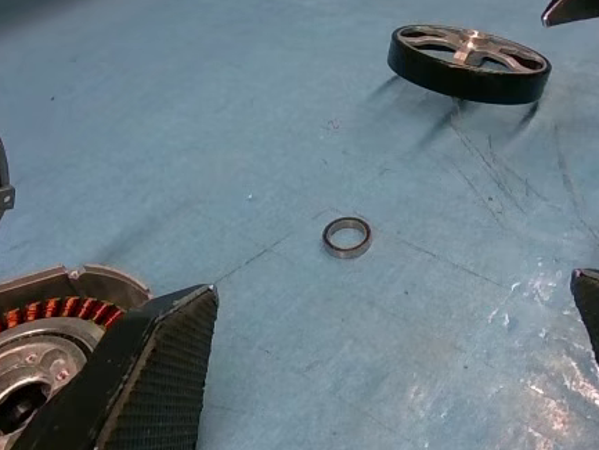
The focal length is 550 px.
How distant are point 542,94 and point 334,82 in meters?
0.108

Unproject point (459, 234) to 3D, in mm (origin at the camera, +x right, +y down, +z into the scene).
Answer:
(62, 4, 206)

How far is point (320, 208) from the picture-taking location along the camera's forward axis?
226mm

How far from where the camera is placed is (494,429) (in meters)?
0.154

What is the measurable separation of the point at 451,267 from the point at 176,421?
134 millimetres

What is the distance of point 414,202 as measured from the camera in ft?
0.723

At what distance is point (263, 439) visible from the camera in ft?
0.536

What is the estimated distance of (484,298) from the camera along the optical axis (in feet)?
0.608

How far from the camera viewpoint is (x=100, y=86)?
1.081 ft

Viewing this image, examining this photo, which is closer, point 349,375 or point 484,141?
point 349,375

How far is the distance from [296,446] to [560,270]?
110 millimetres

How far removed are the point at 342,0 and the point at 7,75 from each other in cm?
22.1

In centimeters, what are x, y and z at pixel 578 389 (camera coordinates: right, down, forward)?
(8.4, 5.0, 15.8)

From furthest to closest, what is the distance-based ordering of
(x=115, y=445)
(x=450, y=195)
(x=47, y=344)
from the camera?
1. (x=450, y=195)
2. (x=47, y=344)
3. (x=115, y=445)

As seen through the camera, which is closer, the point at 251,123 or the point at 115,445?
the point at 115,445

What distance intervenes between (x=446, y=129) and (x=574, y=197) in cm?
6.7

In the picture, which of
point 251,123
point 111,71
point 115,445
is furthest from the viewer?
point 111,71

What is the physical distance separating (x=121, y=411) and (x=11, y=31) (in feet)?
1.341

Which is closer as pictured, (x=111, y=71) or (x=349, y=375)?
(x=349, y=375)

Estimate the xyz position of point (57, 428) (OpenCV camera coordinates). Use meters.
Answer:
(-0.028, 0.024, 0.066)

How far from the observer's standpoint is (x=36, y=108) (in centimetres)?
32.0

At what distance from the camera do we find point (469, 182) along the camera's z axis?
225mm

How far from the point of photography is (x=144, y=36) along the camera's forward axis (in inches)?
14.53
